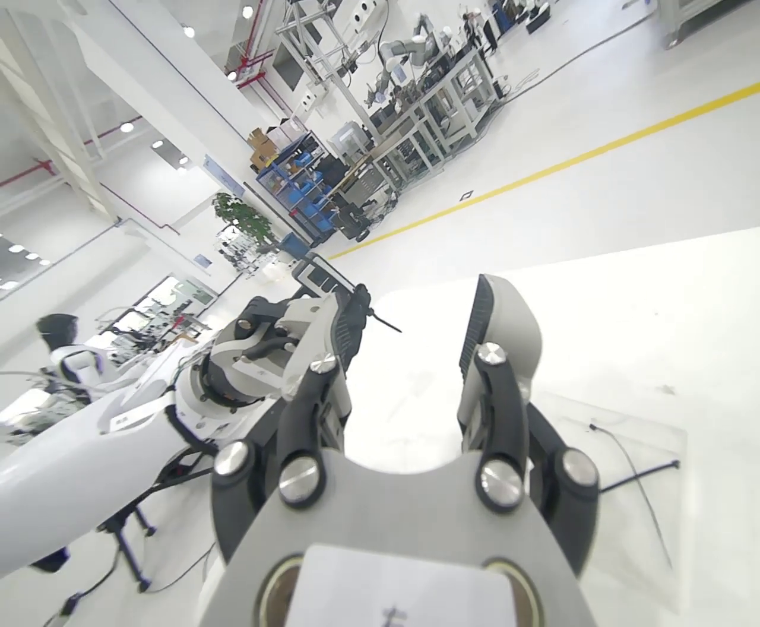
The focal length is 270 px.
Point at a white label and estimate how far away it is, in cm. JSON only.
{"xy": [344, 586], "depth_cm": 4.5}
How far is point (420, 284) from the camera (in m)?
2.00
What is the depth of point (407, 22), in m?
3.86
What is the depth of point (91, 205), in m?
5.07
